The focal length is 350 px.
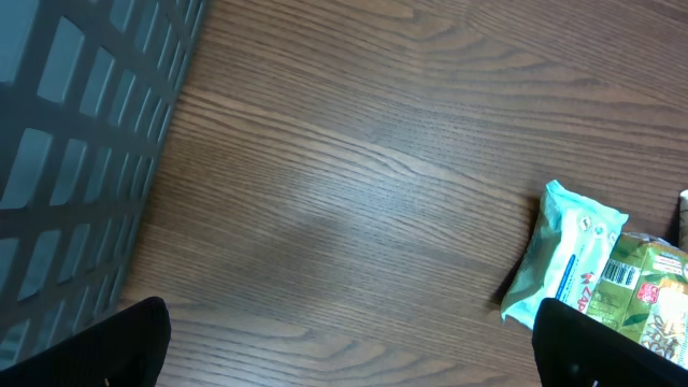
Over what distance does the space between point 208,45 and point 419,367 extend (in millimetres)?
320

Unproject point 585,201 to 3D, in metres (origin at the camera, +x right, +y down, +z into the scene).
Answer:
(0.197, 0.006, 0.284)

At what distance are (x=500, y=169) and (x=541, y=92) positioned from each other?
8.0 cm

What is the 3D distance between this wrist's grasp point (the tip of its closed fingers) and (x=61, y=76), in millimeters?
121

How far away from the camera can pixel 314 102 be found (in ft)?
0.945

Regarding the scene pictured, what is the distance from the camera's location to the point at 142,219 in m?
0.272

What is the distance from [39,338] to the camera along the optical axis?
0.150m

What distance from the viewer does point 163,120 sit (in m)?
0.233

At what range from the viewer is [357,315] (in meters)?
0.292

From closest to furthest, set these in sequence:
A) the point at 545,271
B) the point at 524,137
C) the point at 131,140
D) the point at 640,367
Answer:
1. the point at 640,367
2. the point at 131,140
3. the point at 545,271
4. the point at 524,137

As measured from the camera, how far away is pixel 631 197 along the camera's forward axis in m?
0.323

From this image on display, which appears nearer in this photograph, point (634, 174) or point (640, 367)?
point (640, 367)

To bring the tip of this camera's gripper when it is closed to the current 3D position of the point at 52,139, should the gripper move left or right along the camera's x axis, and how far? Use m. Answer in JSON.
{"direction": "left", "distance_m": 0.101}

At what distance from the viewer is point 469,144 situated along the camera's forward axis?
0.997ft

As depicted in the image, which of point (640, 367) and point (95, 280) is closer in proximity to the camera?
point (640, 367)

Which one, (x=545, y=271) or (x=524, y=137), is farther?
(x=524, y=137)

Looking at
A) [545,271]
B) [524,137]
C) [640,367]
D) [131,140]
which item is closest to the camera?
[640,367]

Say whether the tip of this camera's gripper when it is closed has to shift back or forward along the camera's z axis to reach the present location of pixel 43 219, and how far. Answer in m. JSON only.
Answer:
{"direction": "forward", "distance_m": 0.033}

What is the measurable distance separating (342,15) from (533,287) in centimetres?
27.5

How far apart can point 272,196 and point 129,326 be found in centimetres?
20.8

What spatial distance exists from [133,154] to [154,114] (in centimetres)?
3.0

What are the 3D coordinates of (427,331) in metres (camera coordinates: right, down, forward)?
(0.070, 0.118, 0.299)

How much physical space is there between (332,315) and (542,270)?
177 mm

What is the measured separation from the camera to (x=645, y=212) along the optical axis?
32.5 cm

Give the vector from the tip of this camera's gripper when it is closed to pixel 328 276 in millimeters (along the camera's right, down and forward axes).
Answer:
(-13, 34, 194)

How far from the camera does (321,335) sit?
0.945ft

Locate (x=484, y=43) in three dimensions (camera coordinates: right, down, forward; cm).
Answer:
(12.2, -13.3, 30.6)
